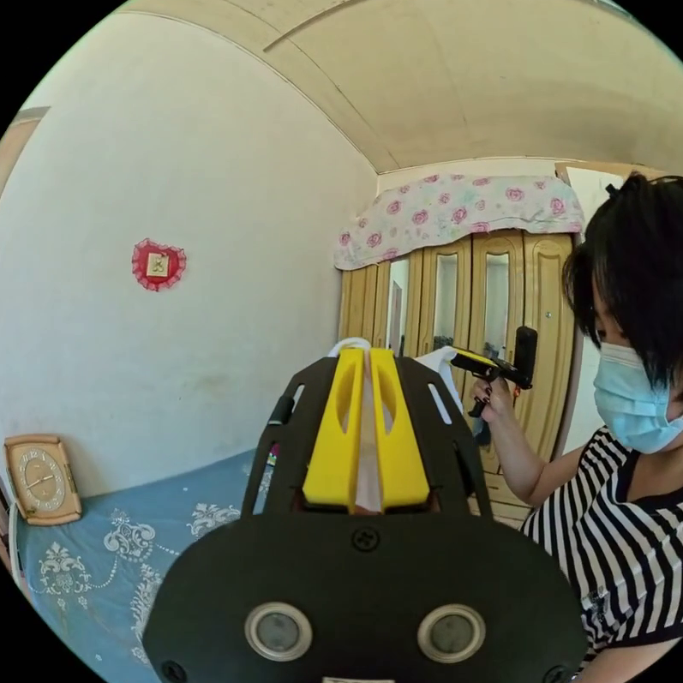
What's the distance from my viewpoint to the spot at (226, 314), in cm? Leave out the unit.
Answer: 134.3
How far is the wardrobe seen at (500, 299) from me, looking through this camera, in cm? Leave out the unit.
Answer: 142.0
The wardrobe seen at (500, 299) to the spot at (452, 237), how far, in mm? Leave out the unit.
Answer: 551
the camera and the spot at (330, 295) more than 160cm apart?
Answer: yes
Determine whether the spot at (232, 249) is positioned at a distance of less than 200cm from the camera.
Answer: yes
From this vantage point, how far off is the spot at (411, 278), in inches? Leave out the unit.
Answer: 70.7
